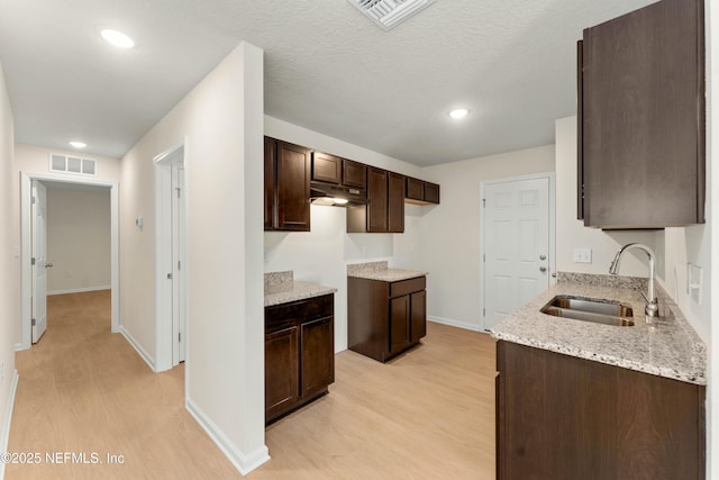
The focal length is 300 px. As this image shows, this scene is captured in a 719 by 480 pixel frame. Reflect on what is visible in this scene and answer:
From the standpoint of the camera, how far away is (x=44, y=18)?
1.52 meters

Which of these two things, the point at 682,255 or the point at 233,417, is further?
the point at 233,417

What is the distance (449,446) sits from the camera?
76.6 inches

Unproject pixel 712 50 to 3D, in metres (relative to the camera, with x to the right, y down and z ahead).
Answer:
(1.05, -0.57, 0.88)

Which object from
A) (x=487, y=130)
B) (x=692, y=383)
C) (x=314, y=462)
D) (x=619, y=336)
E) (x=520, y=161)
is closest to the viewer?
(x=692, y=383)

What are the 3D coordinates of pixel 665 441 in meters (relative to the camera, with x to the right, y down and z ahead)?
(1.04, 0.68, 1.01)

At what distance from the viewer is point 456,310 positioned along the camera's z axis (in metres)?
4.48

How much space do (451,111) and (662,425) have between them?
2.49 metres

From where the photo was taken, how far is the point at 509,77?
2100mm

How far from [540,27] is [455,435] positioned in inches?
101

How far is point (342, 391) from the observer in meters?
2.63

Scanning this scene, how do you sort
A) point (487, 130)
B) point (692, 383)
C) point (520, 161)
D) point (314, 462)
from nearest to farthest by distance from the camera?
point (692, 383), point (314, 462), point (487, 130), point (520, 161)

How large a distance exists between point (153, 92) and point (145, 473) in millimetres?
2586

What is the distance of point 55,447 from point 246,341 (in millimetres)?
1511

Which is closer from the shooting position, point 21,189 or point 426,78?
point 426,78

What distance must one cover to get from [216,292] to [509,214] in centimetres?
369

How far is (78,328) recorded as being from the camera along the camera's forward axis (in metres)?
4.29

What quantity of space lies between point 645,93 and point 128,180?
483 centimetres

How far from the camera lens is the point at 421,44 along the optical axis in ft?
5.68

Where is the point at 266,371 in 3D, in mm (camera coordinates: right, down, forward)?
(-654, 928, 2092)

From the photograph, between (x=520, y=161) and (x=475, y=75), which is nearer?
(x=475, y=75)

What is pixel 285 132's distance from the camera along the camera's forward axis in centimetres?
296

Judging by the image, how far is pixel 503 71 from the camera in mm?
2027
